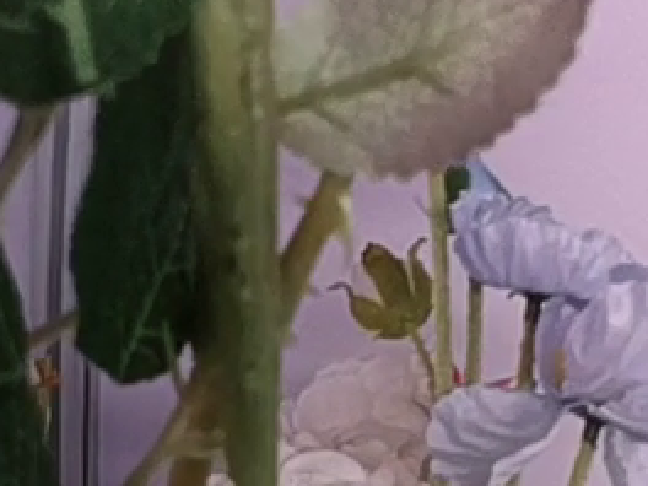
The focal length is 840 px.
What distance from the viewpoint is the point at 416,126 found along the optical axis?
0.089 metres

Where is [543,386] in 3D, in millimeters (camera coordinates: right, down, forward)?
(44, 28, 161)

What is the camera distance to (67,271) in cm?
43.2

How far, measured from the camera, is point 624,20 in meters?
0.396

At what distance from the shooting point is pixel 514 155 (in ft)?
1.363

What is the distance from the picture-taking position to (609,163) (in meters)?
0.408

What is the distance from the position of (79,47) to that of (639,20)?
38.7 centimetres

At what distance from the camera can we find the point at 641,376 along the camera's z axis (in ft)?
0.454

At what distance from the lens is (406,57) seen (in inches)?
3.47

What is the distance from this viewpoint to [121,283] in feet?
0.268

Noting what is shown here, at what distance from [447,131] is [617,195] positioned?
1.141ft

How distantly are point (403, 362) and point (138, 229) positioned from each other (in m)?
0.176

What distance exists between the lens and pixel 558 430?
1.417 feet

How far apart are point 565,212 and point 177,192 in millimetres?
365

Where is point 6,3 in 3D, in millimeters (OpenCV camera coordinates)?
(-25, -20, 62)

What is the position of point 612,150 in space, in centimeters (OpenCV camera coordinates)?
(14.6, -4.9, 40.7)
